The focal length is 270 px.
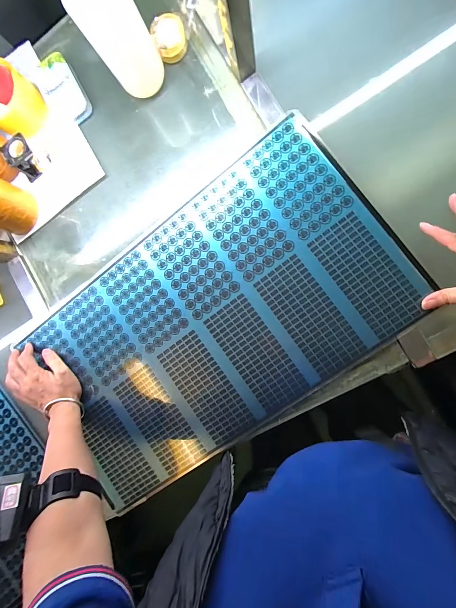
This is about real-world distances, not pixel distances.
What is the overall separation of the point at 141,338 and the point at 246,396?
0.643ft

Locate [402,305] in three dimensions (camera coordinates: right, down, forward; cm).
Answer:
(24.3, 0.2, 38.1)

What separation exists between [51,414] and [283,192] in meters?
0.51

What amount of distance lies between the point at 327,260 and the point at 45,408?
50.8 cm

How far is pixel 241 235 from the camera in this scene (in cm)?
42.1

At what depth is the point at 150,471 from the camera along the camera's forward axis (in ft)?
1.52

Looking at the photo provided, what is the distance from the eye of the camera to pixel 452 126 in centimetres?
43.7

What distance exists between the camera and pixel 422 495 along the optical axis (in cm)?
17.8

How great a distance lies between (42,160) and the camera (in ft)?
1.56

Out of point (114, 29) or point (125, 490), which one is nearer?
point (114, 29)

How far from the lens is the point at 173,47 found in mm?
419

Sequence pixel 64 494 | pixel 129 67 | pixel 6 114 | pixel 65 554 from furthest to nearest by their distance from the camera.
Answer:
pixel 6 114 > pixel 129 67 > pixel 64 494 > pixel 65 554

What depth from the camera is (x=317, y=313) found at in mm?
404

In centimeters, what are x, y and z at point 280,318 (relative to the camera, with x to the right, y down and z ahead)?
(7.9, 2.2, 41.3)

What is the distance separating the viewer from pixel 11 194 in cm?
44.8

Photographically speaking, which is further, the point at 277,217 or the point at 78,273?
the point at 78,273

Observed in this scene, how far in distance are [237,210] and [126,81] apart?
263mm

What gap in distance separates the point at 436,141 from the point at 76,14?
55.0 centimetres

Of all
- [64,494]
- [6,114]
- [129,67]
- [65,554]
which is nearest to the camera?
[65,554]

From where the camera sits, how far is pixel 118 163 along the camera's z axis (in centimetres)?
45.4

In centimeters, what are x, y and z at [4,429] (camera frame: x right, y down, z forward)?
(-42.8, 24.1, 52.2)

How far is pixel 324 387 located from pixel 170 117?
0.50m

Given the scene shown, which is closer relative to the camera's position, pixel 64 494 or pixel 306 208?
pixel 64 494
